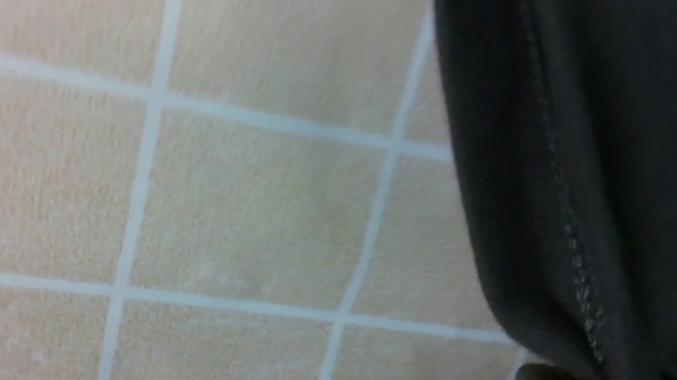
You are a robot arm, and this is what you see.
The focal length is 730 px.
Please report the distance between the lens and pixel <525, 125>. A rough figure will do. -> 5 inches
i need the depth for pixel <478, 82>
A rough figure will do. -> 5 inches
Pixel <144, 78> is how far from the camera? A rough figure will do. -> 5 inches
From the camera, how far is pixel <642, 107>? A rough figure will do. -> 6 inches
